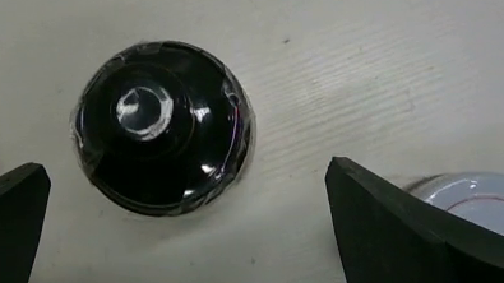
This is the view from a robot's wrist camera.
**Question:** Determine whether the black-capped bottle @ (162,126) is wider than 10 cm.
**Answer:** No

**Question:** How far does the white-lidded jar @ (500,205) lie from the point of view of this shot in centimeters? Leave out the unit.
**Answer:** 16.1

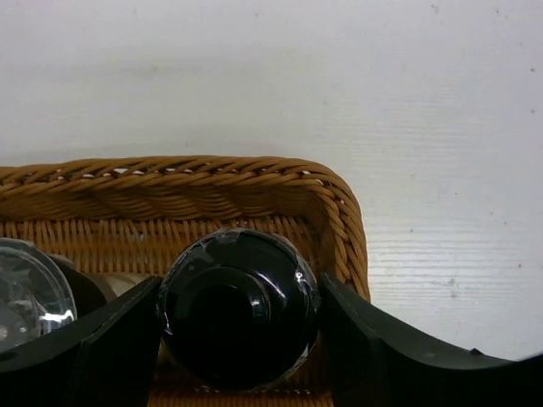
**Question:** Determine whether the black-topped bottle @ (237,305) is wider than 3 cm.
**Answer:** Yes

**Question:** How far does the black-topped bottle @ (237,305) lie from the point of view of this shot in centimeters? Leave out the unit.
**Answer:** 11.5

